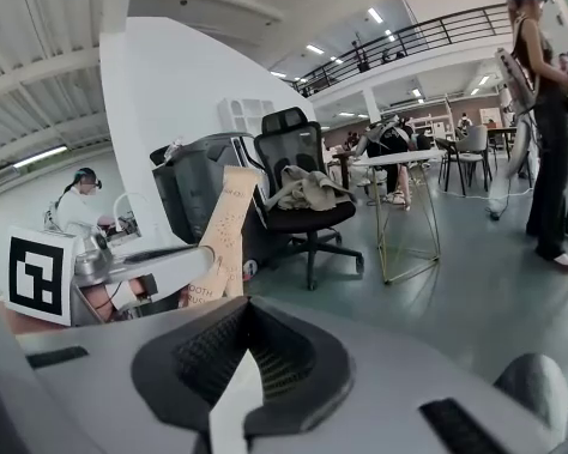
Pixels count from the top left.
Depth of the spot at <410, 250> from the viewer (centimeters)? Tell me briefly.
The estimated depth of the spot at <410, 250> from the camera is 120.6 centimeters.
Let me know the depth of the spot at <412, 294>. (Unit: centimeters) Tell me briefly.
The distance between the lens and the spot at <412, 294> is 87.1 centimeters.
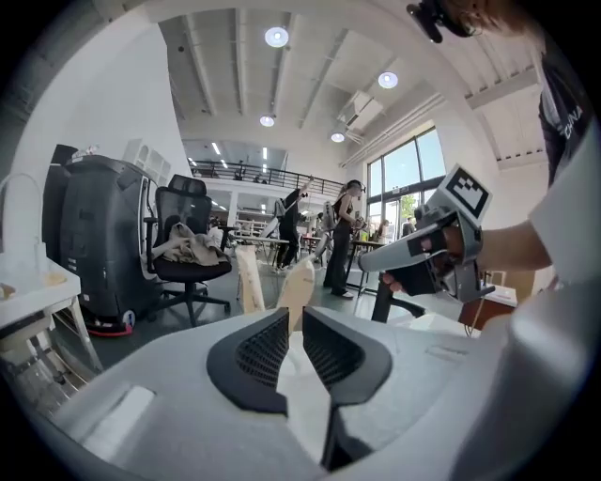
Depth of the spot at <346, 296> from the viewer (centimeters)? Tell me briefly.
The estimated depth of the spot at <346, 296> from the camera is 170.9 centimeters.
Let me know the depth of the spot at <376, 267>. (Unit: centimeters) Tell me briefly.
The distance between the lens and the spot at <376, 267> is 15.6 centimeters.
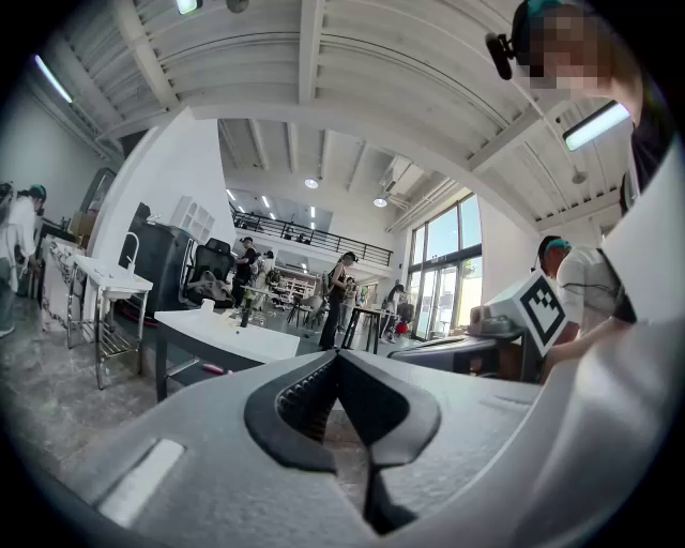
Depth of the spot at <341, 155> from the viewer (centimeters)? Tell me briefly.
The estimated depth of the spot at <341, 155> from the camera is 562.8 centimeters.
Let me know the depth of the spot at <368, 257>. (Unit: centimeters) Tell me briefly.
The distance between the lens and the spot at <368, 257> is 725.4 centimeters.
